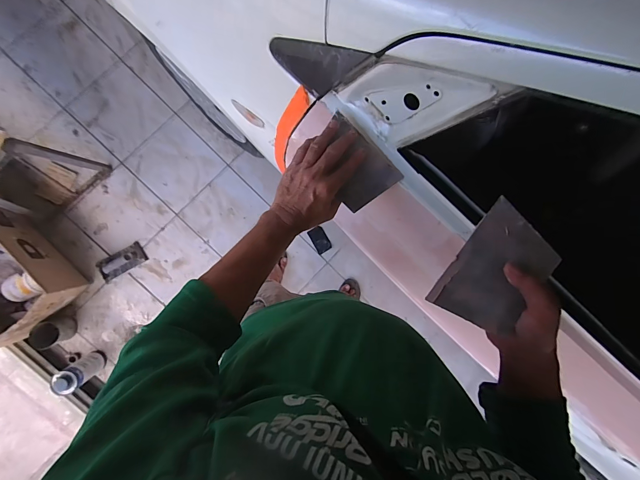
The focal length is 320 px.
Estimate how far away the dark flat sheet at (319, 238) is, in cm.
142.6
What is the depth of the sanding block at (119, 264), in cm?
128.9
